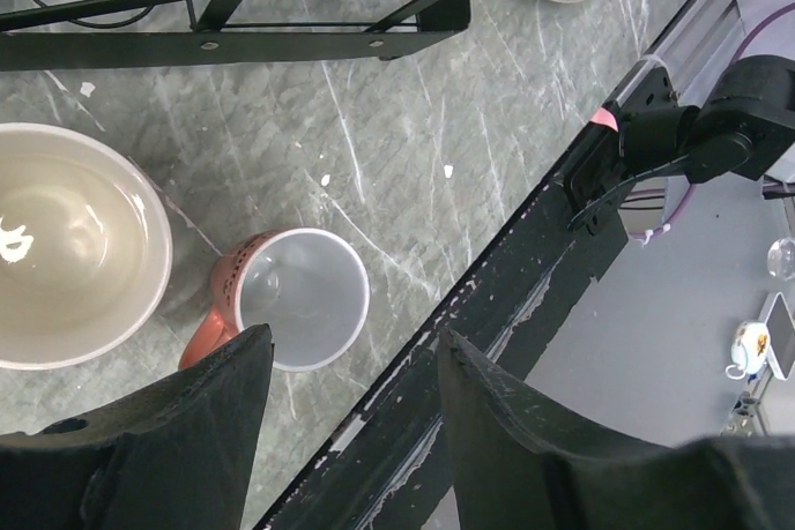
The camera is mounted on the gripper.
Query: To put the smaller mug at 288,282 on the opposite side of the pink mug at 30,231 in the camera's view, should it be moved right or left?
Result: left
Query: Does the pink mug at 30,231 appear somewhere other than left of the photo's centre?
Result: no
